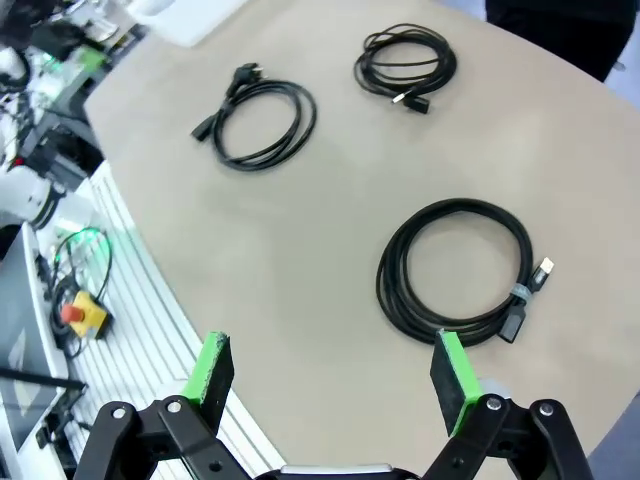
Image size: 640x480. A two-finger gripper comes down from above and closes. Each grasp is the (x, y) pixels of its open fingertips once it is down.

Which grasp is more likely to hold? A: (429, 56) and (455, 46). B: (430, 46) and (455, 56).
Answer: A

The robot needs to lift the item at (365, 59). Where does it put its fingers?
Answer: [[427, 61], [458, 50]]

